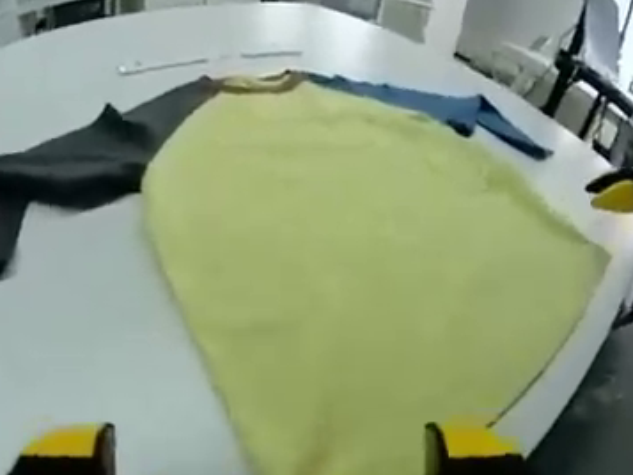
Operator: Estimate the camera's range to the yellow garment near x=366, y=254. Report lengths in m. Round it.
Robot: Estimated at 0.24m.
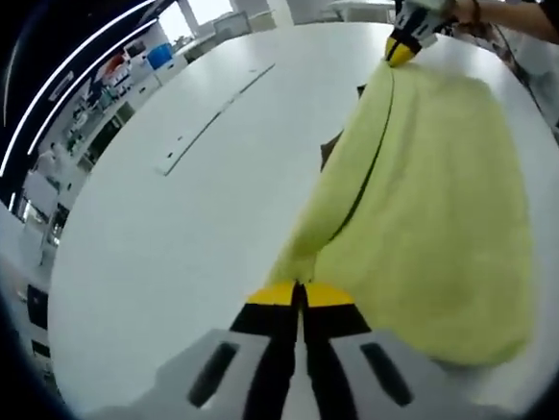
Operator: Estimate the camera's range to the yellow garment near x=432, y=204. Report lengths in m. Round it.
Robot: Estimated at 0.12m.
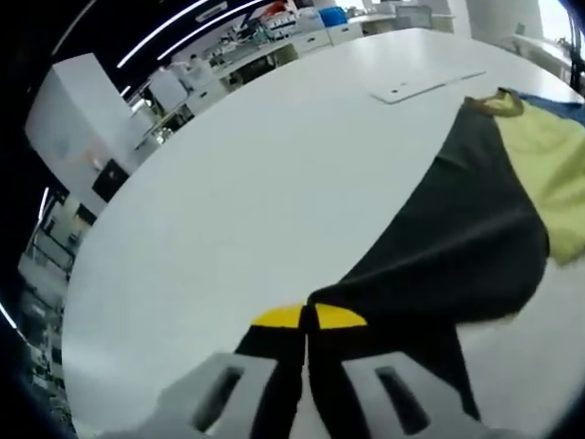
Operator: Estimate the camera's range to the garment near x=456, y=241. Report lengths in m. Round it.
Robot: Estimated at 0.11m.
